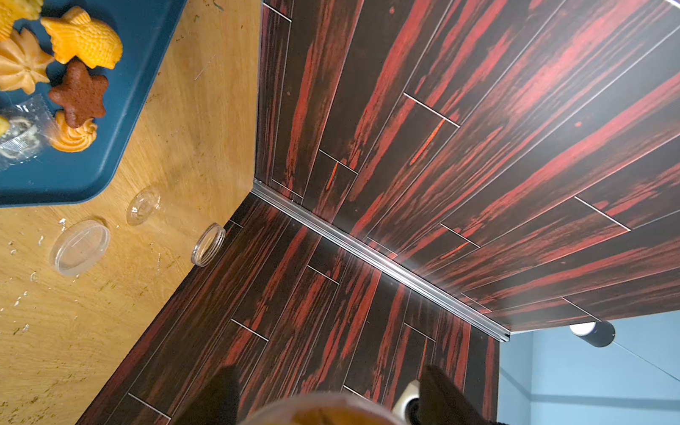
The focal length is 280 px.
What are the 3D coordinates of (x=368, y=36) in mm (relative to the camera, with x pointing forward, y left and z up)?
(453, -43, 257)

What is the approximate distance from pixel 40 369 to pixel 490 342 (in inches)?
42.05

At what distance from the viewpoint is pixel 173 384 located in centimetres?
62.5

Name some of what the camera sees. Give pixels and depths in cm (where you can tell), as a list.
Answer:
- crinkled clear packet (17,137)
- tray (83,172): 28.4 cm

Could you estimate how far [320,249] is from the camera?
2.947 ft

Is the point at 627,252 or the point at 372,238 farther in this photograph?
the point at 372,238

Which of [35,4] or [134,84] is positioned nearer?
[35,4]

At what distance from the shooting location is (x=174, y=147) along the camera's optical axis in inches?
16.30

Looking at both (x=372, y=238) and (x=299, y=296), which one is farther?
(x=372, y=238)

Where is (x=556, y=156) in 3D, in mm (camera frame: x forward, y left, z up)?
(470, -338, 82)

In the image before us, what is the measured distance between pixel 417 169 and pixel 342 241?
38.6 cm

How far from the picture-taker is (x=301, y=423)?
68mm

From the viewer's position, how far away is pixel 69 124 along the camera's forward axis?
0.232 m

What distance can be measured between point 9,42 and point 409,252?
0.814m

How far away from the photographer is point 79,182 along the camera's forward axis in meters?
0.284

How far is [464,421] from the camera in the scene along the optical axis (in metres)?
0.070

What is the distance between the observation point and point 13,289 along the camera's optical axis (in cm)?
27.2

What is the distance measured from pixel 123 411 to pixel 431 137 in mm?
828
